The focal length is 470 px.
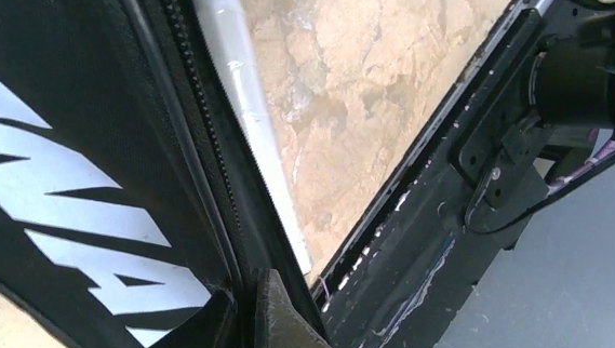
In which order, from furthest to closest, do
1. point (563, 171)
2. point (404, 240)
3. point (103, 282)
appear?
point (563, 171) → point (404, 240) → point (103, 282)

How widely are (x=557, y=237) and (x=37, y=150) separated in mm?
413

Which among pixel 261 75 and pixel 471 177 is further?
pixel 471 177

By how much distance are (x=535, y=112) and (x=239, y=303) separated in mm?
315

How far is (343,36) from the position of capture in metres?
0.28

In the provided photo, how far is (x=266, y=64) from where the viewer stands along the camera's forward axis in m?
0.26

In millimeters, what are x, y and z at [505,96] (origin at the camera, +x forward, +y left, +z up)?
(347, -142, 55)

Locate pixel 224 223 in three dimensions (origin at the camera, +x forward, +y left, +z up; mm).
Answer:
(131, 24, -14)

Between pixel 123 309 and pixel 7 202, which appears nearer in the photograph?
pixel 7 202

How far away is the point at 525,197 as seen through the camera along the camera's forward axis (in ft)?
1.26

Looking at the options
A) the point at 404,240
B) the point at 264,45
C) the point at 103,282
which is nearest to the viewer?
the point at 103,282

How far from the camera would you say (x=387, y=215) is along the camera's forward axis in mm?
322

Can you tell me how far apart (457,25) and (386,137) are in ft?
0.30

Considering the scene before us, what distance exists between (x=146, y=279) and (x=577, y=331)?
447 millimetres

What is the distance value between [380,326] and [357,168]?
0.392 feet

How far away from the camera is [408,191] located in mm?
326

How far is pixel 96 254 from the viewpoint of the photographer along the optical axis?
0.20m

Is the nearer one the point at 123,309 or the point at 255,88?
the point at 123,309

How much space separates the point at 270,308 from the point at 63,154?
126 mm

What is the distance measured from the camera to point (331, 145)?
291 mm

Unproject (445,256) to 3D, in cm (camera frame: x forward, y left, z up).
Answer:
(35.0, -10.3, -6.2)

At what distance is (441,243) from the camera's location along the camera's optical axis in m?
0.35

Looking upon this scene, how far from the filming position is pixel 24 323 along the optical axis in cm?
21.5
